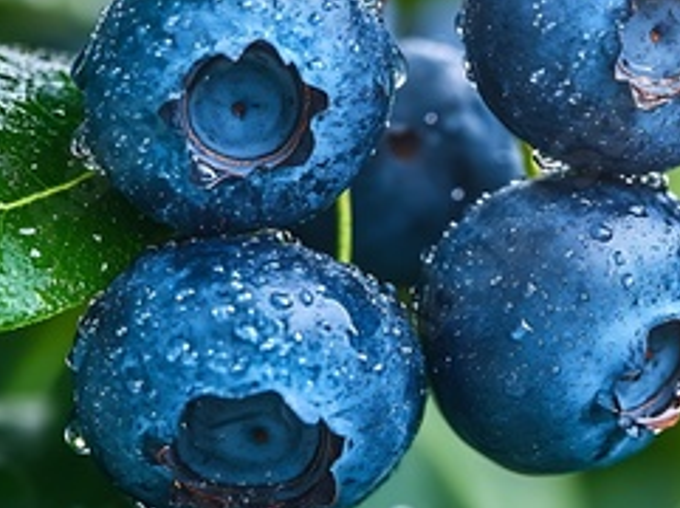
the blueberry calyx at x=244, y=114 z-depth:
13.3 centimetres
